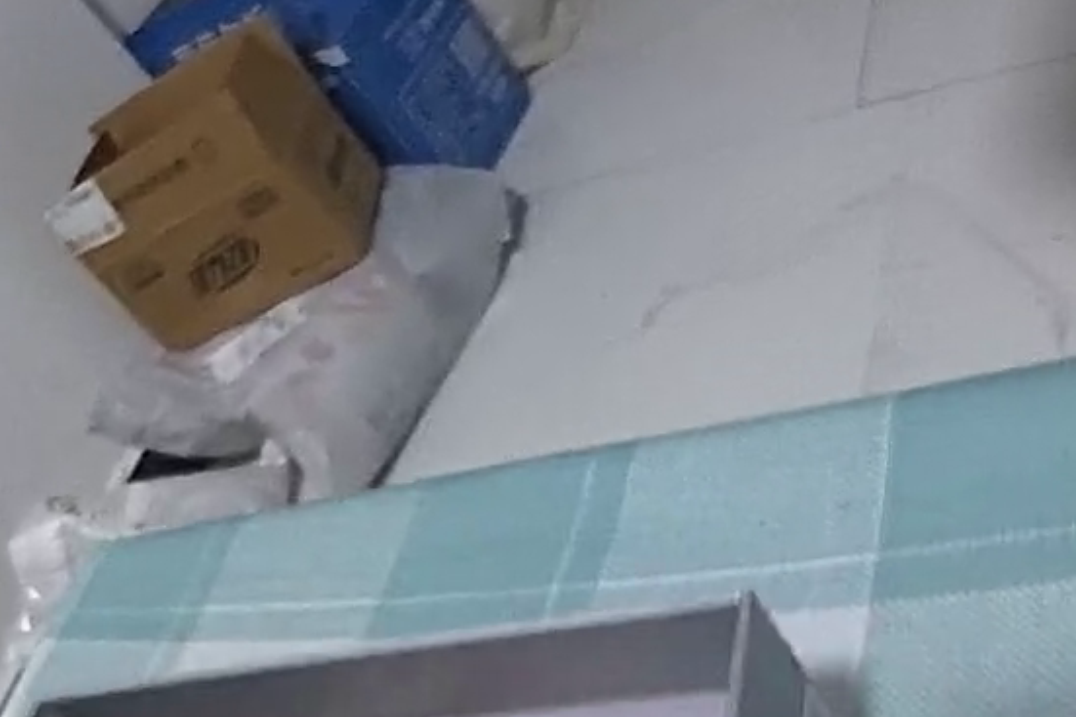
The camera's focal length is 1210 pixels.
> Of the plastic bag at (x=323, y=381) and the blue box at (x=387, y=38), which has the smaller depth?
The plastic bag is nearer.
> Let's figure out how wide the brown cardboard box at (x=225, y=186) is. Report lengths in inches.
Just about 12 inches.
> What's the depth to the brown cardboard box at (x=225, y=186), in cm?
111 centimeters or so.
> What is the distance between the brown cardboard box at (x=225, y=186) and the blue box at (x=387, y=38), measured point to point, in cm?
Around 30 centimeters, point to point.
